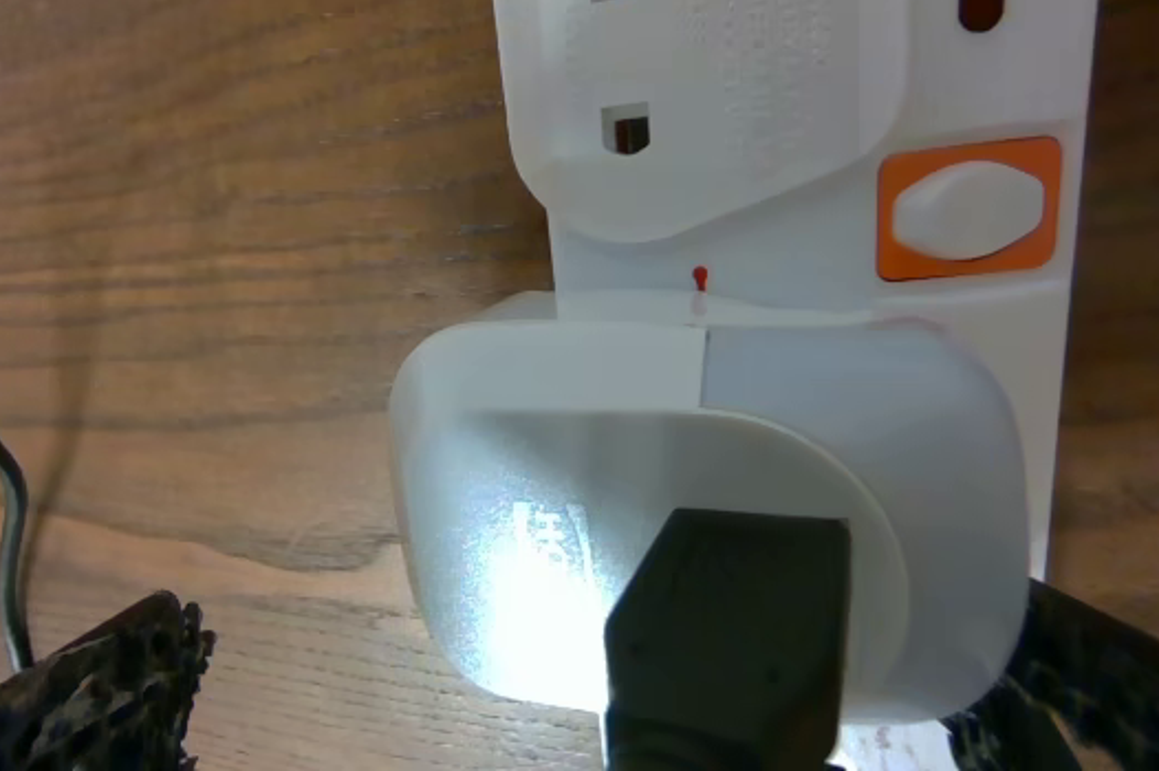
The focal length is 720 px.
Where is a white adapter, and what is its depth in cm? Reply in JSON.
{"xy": [798, 139], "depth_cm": 8.1}
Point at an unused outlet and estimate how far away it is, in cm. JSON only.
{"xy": [626, 117], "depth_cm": 8.8}
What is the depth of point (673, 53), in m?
0.083
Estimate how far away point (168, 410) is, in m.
0.171
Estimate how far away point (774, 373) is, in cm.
6.8
